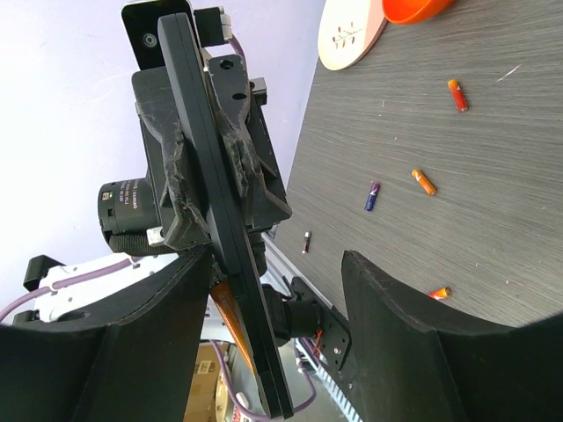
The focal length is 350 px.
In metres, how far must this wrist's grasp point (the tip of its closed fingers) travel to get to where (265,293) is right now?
0.405

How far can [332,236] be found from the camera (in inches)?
23.51

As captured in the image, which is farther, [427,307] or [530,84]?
[530,84]

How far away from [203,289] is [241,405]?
0.431 meters

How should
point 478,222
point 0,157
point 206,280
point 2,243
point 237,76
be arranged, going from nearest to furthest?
point 206,280, point 237,76, point 478,222, point 0,157, point 2,243

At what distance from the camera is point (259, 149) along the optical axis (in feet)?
0.631

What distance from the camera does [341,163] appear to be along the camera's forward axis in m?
0.598

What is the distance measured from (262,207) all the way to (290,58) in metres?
0.674

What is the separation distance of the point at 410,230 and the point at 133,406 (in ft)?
1.389

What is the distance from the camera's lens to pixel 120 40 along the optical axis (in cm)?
61.0

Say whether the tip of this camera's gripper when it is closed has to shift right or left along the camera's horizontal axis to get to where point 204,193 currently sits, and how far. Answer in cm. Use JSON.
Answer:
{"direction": "left", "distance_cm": 2.4}

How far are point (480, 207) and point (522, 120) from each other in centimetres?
9.4

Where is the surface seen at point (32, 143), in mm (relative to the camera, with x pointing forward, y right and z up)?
(611, -450, 120)

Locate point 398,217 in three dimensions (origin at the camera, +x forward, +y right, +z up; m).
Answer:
(0.469, 0.157, -0.010)

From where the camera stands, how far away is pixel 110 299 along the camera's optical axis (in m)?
0.087

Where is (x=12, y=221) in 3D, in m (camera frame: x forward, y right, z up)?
(0.642, -0.509, -0.021)

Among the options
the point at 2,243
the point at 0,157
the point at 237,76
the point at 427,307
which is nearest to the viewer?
the point at 427,307

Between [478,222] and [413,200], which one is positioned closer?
[478,222]

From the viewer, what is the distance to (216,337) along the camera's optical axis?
0.498m

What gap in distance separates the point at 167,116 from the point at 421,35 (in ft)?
1.420

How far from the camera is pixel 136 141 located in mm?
675

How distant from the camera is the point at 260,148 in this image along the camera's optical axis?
193 mm

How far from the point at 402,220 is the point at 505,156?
0.149 m

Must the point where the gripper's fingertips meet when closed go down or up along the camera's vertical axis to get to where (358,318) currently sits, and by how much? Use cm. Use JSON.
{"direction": "down", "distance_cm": 1.7}

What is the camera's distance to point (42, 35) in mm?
566

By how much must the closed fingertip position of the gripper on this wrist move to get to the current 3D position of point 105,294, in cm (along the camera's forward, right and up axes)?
(17.6, -16.6, -6.2)

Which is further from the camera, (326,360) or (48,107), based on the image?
(48,107)
